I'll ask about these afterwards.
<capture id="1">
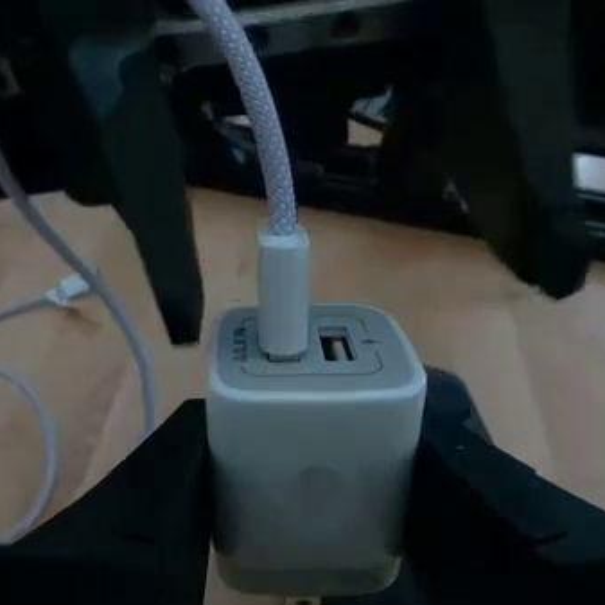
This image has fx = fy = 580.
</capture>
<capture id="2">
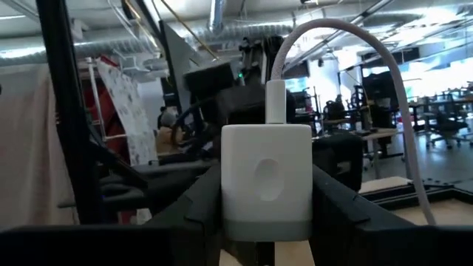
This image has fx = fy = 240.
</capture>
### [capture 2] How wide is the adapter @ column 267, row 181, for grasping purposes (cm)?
3.1 cm

